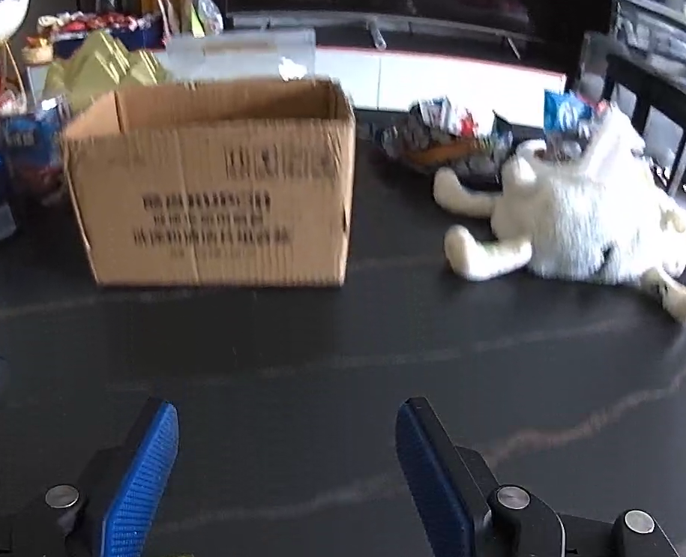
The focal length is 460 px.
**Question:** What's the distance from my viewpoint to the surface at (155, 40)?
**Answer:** 135.5 centimeters

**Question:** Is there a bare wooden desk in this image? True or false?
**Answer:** false

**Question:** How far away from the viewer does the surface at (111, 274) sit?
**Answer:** 38.4 centimeters

